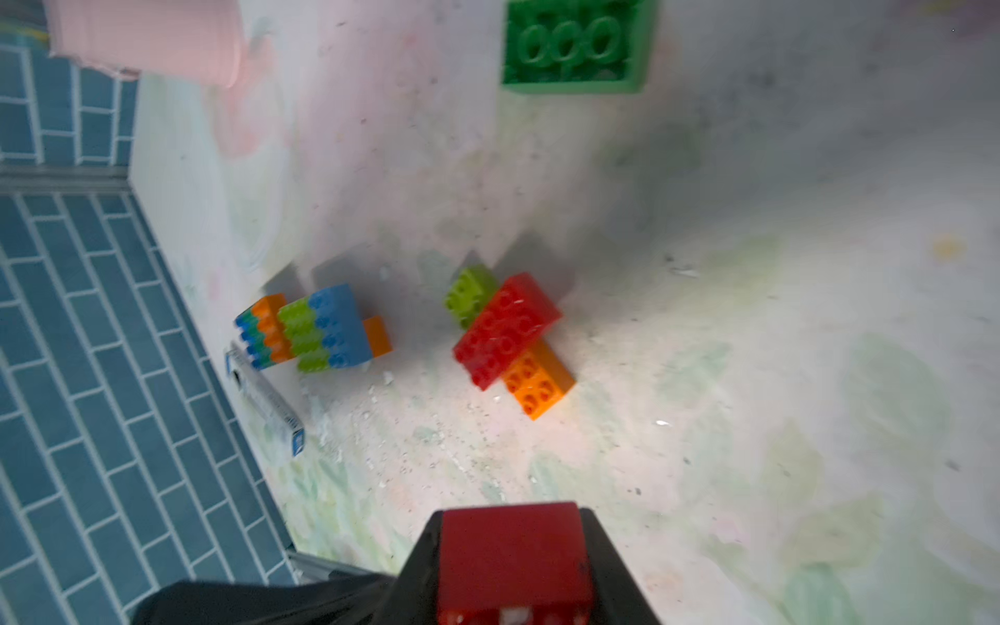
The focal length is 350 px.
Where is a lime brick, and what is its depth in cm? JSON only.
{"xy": [467, 291], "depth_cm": 22.4}
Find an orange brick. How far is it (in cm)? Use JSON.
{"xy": [540, 386], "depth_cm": 21.0}
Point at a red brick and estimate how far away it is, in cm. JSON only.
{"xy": [513, 569], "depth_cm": 7.3}
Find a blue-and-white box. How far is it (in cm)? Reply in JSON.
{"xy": [265, 402], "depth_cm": 54.0}
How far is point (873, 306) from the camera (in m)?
0.14
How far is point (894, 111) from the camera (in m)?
0.12
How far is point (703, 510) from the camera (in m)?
0.20
